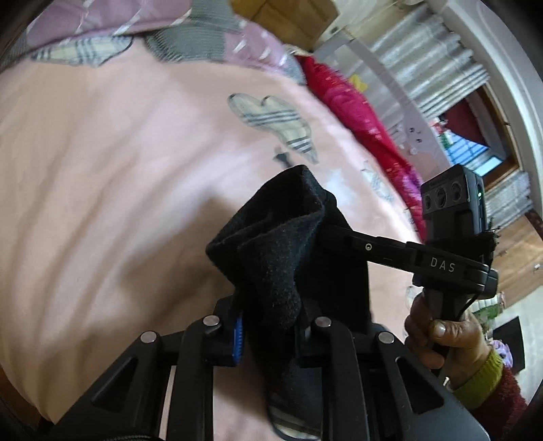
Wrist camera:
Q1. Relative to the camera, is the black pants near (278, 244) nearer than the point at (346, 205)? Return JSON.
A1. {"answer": true}

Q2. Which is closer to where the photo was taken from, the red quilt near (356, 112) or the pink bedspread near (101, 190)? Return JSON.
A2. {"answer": "pink bedspread"}

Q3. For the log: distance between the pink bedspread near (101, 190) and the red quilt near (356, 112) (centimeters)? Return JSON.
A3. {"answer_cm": 89.5}

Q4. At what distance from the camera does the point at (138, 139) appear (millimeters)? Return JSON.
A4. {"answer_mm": 152}

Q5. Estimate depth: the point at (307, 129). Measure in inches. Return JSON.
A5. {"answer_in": 17.4}

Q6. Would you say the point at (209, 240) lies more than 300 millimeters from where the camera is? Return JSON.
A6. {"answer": false}

